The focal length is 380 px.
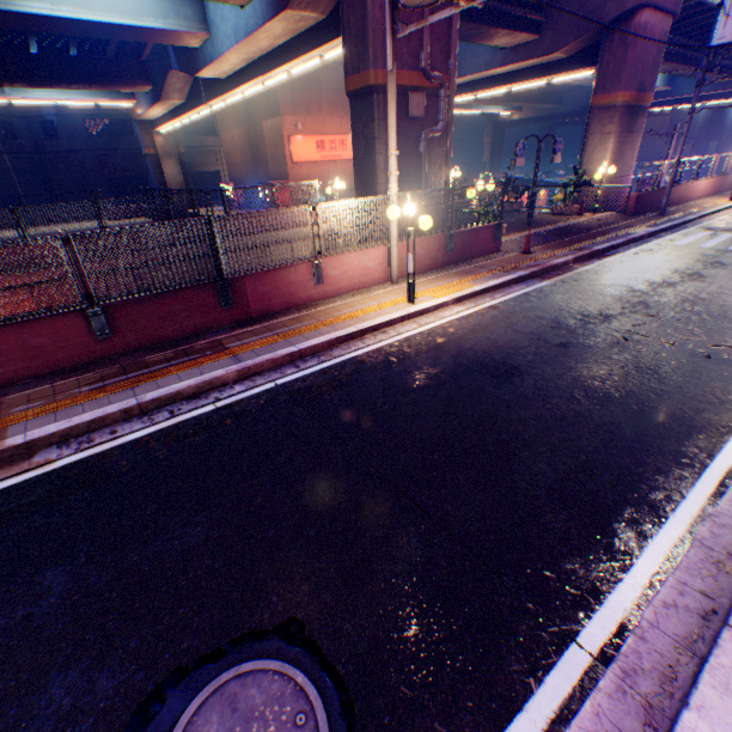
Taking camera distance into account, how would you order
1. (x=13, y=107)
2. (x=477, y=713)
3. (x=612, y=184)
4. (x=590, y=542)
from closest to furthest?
1. (x=477, y=713)
2. (x=590, y=542)
3. (x=612, y=184)
4. (x=13, y=107)

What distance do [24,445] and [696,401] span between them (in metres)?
9.20

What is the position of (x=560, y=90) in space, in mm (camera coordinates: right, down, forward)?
(22212, -31502, 44490)

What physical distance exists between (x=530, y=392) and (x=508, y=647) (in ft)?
12.2

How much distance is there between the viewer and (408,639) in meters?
2.88

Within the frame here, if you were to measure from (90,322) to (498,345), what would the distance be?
7.48m

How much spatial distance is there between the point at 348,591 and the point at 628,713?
201 cm

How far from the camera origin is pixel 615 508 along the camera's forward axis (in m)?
3.85

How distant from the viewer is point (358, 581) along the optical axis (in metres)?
3.30

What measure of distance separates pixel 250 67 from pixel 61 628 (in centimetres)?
2010

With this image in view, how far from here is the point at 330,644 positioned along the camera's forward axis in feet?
9.42

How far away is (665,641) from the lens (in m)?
2.78

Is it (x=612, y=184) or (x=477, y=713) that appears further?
(x=612, y=184)

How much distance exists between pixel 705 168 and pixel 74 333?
72614mm

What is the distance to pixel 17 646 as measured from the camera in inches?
116

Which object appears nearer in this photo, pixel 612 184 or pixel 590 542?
pixel 590 542

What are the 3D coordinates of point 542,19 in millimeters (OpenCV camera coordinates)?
(8101, -15903, 17911)

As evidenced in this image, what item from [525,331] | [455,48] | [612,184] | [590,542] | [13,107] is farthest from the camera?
[13,107]

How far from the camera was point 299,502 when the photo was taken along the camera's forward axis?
4.12 metres

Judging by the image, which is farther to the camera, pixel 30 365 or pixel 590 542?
pixel 30 365

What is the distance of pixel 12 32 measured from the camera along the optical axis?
18.4 m

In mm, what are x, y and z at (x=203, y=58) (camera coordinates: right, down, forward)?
(-6914, -13115, 16399)

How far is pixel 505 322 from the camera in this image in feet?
27.4
